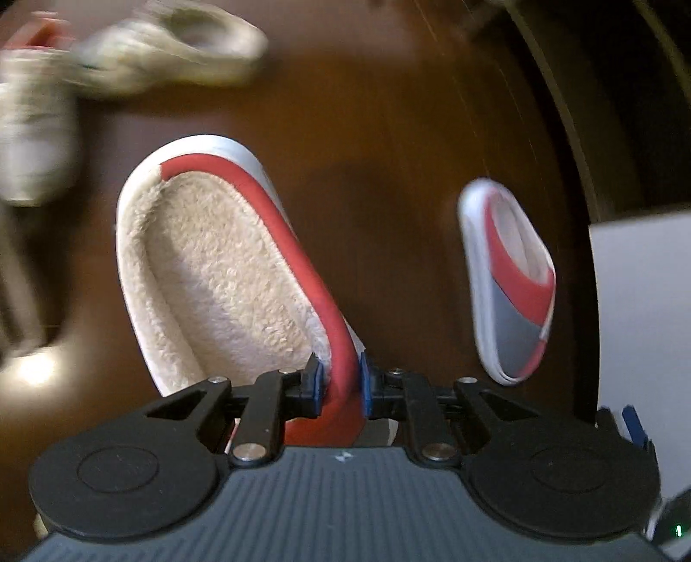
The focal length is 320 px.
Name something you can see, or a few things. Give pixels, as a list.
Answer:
- slipper (216, 277)

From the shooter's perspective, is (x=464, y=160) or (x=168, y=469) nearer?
(x=168, y=469)

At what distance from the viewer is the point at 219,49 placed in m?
0.251

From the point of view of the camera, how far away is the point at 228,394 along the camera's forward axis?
9.2 centimetres

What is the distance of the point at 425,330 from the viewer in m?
0.363

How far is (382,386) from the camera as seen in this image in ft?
0.351

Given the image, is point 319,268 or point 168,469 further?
point 319,268

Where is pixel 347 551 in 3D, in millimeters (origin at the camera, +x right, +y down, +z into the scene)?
(0, 40, 36)

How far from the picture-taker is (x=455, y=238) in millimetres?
378

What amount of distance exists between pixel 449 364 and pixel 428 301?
0.085 meters

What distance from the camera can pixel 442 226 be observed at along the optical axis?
0.372m

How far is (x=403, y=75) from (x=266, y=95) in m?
0.184

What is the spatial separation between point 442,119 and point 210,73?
11.58 inches

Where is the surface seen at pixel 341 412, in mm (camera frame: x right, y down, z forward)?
(-3, 52, 128)

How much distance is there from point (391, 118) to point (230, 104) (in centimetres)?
18.6

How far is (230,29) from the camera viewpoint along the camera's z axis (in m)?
0.237

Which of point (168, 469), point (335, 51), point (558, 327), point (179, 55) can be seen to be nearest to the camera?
point (168, 469)

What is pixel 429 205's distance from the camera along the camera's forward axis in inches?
14.39
